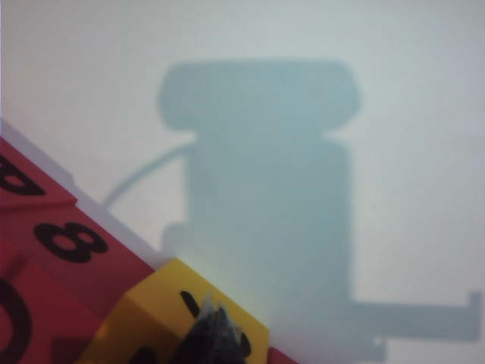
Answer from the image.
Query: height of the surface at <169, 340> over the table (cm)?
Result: 5.5 cm
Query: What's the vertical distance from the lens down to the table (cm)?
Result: 14.4 cm
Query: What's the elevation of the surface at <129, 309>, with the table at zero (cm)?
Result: 5.4 cm
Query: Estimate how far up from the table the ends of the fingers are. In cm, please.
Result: 5.0 cm
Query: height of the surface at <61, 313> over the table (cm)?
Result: 5.6 cm
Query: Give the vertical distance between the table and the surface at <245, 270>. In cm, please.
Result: 0.0 cm
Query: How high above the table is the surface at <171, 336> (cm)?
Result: 5.5 cm
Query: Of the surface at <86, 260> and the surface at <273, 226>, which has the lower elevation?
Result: the surface at <273, 226>
